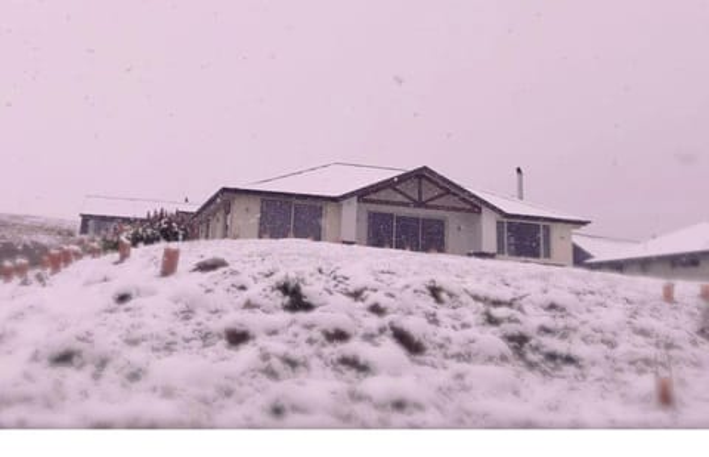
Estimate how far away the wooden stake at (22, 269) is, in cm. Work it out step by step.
Endpoints: (22, 258), (22, 281)
True size ≈ 26.6 cm
Size in the image = 281 − 258 = 23 px
Focal length ≈ 530 px
Distance = focal length × true size / size in the image = 530 × 26.6 / 23 = 613.0 cm
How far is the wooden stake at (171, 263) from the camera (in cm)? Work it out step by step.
Endpoints: (172, 246), (167, 276)
True size ≈ 34.6 cm
Size in the image = √((172 − 167)² + (276 − 246)²) = 30 px
Distance = focal length × true size / size in the image = 530 × 34.6 / 30 = 611.3 cm
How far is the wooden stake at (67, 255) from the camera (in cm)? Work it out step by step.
Endpoints: (67, 245), (67, 266)
True size ≈ 26.7 cm
Size in the image = 266 − 245 = 21 px
Distance = focal length × true size / size in the image = 530 × 26.7 / 21 = 673.9 cm
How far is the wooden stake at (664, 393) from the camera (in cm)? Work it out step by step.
Endpoints: (663, 376), (666, 407)
True size ≈ 24.8 cm
Size in the image = √((666 − 663)² + (407 − 376)²) = 31 px
Distance = focal length × true size / size in the image = 530 × 24.8 / 31 = 424.0 cm
